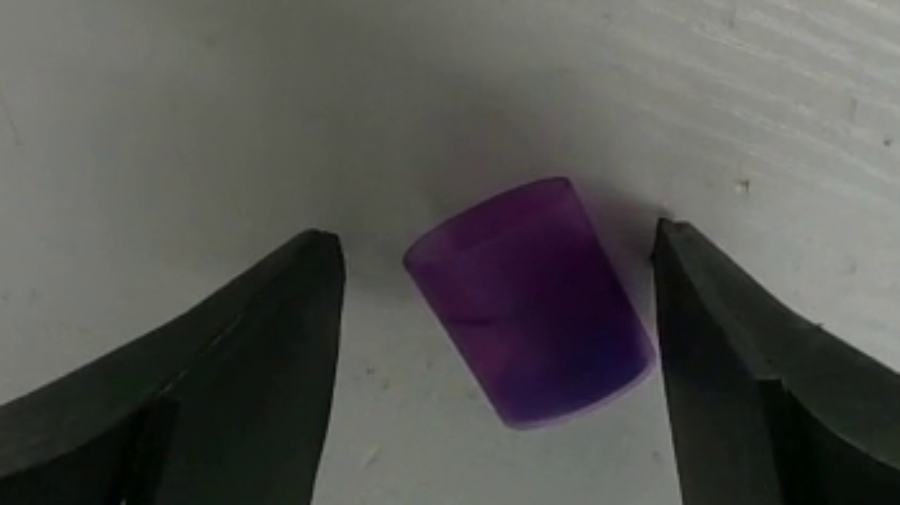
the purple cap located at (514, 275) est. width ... 2.6 centimeters
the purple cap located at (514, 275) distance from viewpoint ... 14.3 centimeters
